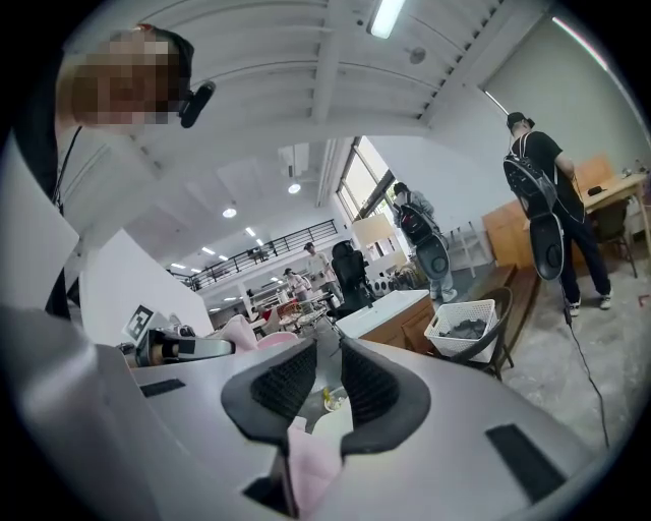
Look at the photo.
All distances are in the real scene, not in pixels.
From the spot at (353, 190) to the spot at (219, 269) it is 691 cm.
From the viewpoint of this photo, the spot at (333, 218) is 699 cm away.
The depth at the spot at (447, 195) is 216 cm.
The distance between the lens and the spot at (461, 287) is 170 cm.
